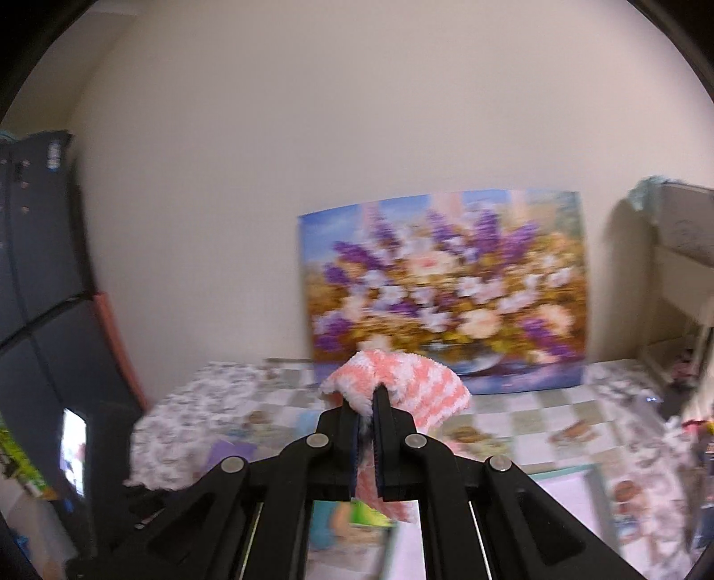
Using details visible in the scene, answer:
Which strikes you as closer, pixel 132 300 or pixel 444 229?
pixel 444 229

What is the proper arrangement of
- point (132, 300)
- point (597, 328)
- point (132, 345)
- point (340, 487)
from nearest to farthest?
point (340, 487) → point (597, 328) → point (132, 300) → point (132, 345)

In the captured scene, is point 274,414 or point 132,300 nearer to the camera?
point 274,414

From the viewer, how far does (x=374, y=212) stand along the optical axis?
0.518 m

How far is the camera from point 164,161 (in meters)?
0.653

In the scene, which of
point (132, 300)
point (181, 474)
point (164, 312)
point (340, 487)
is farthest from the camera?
point (132, 300)

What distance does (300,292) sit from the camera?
2.187 feet

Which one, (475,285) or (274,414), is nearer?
(475,285)

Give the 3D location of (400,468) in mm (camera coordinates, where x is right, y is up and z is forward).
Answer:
(11, -45, 70)

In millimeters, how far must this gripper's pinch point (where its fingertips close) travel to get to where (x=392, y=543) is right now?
293

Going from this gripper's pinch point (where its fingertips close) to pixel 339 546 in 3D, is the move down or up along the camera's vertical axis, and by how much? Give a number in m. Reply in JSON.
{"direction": "down", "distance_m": 0.272}

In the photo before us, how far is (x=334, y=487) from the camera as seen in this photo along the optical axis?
0.217ft

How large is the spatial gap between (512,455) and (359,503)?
9.78 inches

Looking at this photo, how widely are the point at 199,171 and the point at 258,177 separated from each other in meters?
0.243

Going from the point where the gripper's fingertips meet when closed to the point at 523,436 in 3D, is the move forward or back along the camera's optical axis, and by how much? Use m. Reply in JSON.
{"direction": "forward", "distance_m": 0.243}

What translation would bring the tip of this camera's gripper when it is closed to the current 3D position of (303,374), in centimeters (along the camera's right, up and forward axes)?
(-14.8, -11.4, 53.5)

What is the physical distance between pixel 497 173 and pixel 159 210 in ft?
3.369

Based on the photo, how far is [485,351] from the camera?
19.15 inches

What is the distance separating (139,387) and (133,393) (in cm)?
6.5

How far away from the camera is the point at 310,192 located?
569mm

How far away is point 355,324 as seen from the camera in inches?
22.03

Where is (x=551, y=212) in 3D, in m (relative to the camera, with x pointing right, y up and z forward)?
(0.370, 0.199, 0.412)

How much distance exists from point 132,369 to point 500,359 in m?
1.782

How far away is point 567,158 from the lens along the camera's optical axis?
0.380 m

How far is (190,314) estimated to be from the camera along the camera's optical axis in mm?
821

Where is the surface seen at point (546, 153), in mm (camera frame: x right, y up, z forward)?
(380, 330, 394)

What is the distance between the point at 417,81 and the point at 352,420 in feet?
2.088
